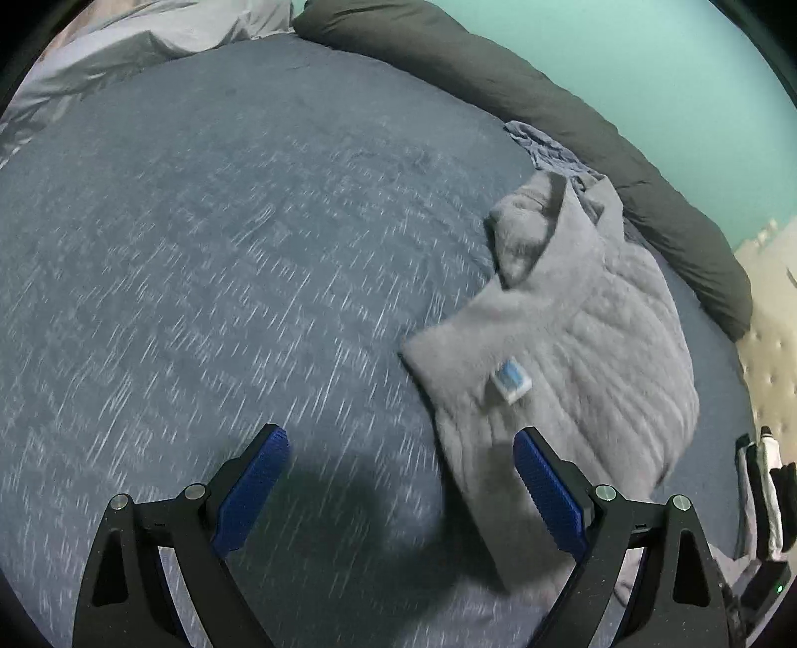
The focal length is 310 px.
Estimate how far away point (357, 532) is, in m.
0.125
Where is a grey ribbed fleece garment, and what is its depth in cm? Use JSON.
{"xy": [588, 349], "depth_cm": 12.1}
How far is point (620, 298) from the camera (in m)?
0.129
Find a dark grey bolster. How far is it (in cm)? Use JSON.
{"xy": [523, 100], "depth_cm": 49.9}
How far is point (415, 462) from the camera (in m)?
0.153
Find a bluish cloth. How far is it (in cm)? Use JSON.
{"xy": [548, 149], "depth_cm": 53.5}
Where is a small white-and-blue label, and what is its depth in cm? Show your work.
Pixel: (510, 381)
Edge pixels: (497, 391), (525, 370)
Size in the image = √((525 − 497)² + (391 − 370)²) = 35 px
True size ≈ 1.5 cm
Distance from the camera = focal length × true size ÷ size in the image = 310 × 1.5 ÷ 35 = 13.3 cm
